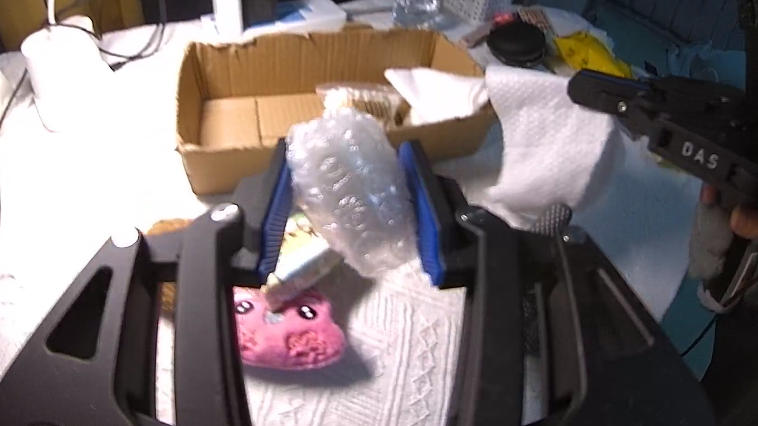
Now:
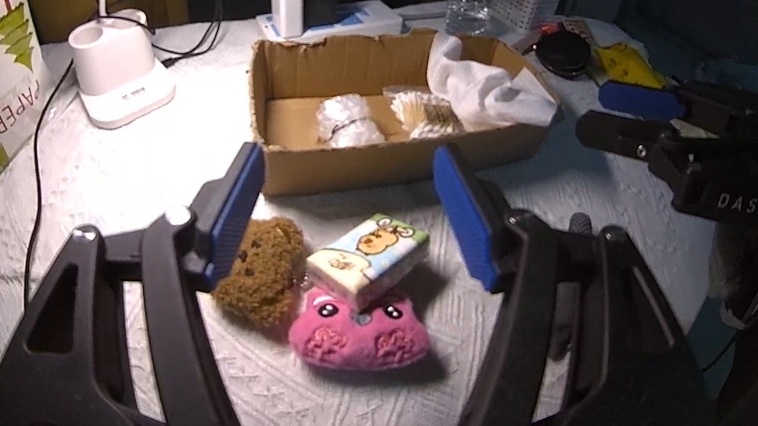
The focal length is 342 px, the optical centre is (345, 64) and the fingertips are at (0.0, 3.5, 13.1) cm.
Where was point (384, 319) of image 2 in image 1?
[296, 320]
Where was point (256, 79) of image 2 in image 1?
[184, 81]
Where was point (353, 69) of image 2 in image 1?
[286, 67]
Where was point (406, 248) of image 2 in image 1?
[318, 249]
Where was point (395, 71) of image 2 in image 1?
[329, 68]
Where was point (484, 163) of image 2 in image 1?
[432, 159]
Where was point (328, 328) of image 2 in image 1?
[242, 325]
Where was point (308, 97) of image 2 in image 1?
[243, 96]
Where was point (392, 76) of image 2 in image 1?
[326, 72]
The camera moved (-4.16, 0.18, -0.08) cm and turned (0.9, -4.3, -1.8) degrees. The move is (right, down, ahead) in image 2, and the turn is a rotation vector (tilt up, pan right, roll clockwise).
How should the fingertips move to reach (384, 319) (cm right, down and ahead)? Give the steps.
Match in image 1: (296, 320)
Lens distortion: too large to triangulate
Depth by eye ≈ 14.7 cm
Right of the camera ≈ 2.1 cm
Down from the camera ≈ 13.9 cm
Offset = (right, down, depth) - fingertips = (2.1, 13.9, 14.7) - (0.0, 3.5, 13.1) = (2.1, 10.4, 1.6) cm
Between the fingers? no
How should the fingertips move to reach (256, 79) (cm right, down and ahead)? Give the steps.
Match in image 1: (184, 81)
Lens distortion: too large to triangulate
Depth by eye ≈ 27.2 cm
Right of the camera ≈ -7.3 cm
Down from the camera ≈ 1.2 cm
Offset = (right, down, depth) - fingertips = (-7.3, 1.2, 27.2) - (0.0, 3.5, 13.1) = (-7.3, -2.3, 14.1) cm
Between the fingers? no
